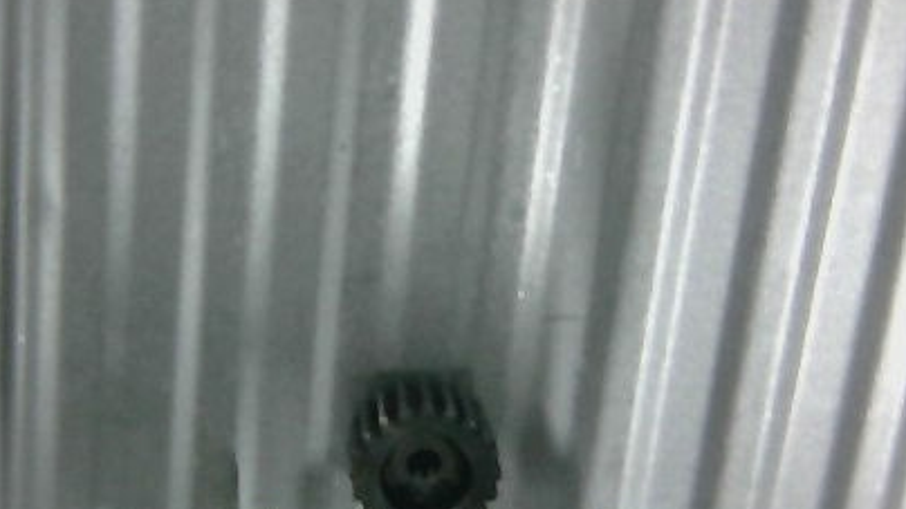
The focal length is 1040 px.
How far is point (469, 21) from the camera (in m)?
0.142
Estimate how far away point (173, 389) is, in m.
0.154
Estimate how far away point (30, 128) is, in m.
0.145
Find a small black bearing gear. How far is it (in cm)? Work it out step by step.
Pixel: (424, 447)
Edge pixels: (350, 457), (496, 457)
Apparent size = 496 - 350 = 146 px
Real size ~ 2.1 cm
Distance from the camera = focal length * real size / apparent size = 1040 * 2.1 / 146 = 15.0 cm
